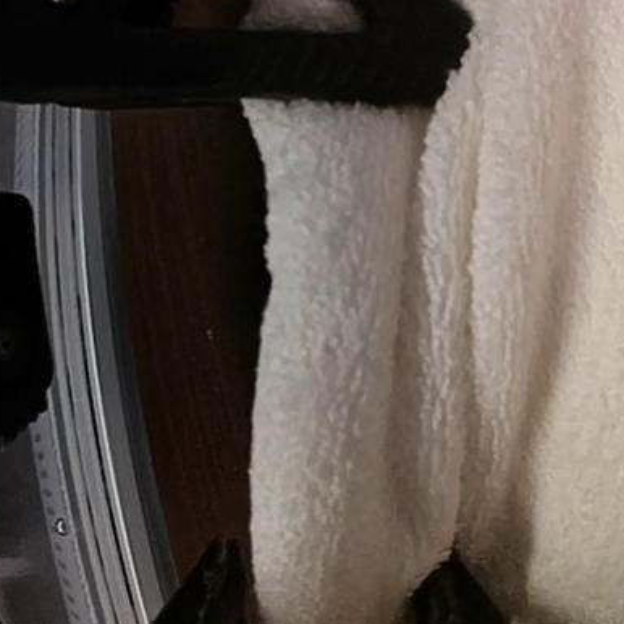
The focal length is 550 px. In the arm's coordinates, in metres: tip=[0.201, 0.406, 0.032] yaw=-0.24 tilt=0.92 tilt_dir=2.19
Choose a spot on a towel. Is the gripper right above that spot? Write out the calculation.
Towel: at (543, 361)
Spot straight below the gripper: (376, 542)
Error right in the image ≈ 0.037 m
Error up in the image ≈ 0.038 m
Image right, in the arm's axes = (cos(yaw), sin(yaw)) = (cos(-0.24), sin(-0.24)) = (0.971, -0.238)
Image up, in the arm's axes = (-sin(yaw), cos(yaw)) = (0.238, 0.971)
Move = error right · image right + error up · image up = 0.037 · (0.971, -0.238) + 0.038 · (0.238, 0.971) = (0.045, 0.028) m
Goal = tip + move = (0.201, 0.406) + (0.045, 0.028) = (0.246, 0.434) m
Distance to move = √(0.045² + 0.028²) = 0.053 m
Lined up (within 0.02 m)? 0.053 ≥ 0.02, so no
